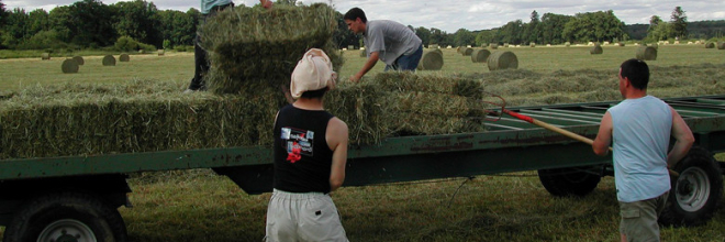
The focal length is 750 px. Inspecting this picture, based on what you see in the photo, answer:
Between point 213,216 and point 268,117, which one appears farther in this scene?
point 213,216

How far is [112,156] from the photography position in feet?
15.3

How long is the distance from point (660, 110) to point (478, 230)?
2.16 meters

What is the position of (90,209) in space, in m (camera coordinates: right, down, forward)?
(-1.74, 0.57, 4.78)

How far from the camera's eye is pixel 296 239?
3.69m

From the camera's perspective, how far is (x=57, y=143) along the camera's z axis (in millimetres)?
4691

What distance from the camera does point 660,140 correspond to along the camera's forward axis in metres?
4.33

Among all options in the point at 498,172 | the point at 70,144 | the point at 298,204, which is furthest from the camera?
the point at 498,172

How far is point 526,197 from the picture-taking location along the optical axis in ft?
25.0

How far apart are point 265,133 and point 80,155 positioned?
1.17 m

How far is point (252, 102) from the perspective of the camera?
5.04 m

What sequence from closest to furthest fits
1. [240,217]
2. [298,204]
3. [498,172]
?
[298,204] < [498,172] < [240,217]

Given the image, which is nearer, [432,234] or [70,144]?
[70,144]

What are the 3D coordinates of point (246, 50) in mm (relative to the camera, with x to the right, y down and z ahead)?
(-787, -481, 5059)

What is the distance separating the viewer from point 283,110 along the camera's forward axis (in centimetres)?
373

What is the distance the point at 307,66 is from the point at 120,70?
31.4 metres

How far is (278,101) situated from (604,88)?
1395 cm

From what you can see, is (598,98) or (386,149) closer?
(386,149)

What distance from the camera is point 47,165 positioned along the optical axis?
4.56m

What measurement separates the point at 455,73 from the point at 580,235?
1.66 m

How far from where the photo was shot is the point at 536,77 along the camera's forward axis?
20.0 metres

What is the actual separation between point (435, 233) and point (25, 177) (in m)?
3.12

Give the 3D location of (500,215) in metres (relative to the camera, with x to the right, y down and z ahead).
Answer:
(1.25, 0.85, 6.75)
